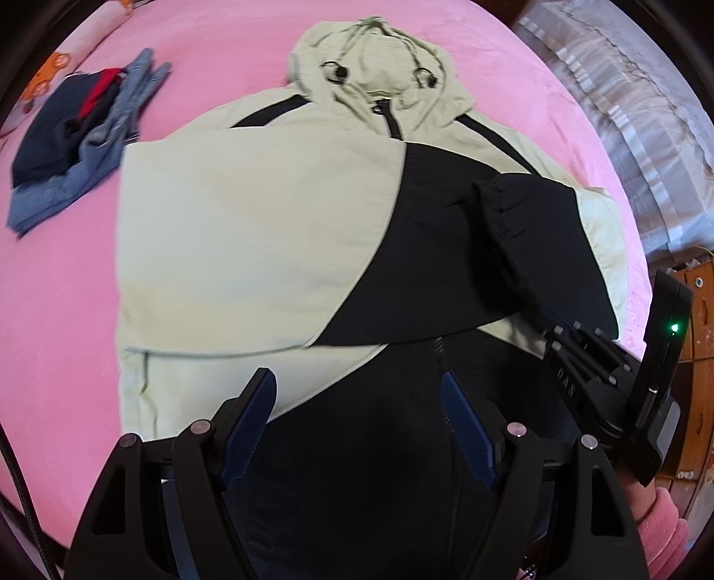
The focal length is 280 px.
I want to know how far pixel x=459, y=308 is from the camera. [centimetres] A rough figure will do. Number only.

22

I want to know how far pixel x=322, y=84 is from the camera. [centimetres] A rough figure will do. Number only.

23

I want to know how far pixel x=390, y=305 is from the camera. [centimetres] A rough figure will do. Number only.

21

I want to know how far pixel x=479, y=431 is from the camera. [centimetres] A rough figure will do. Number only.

7

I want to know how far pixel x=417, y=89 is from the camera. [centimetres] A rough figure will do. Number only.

25

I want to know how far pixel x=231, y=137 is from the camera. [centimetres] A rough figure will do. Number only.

20

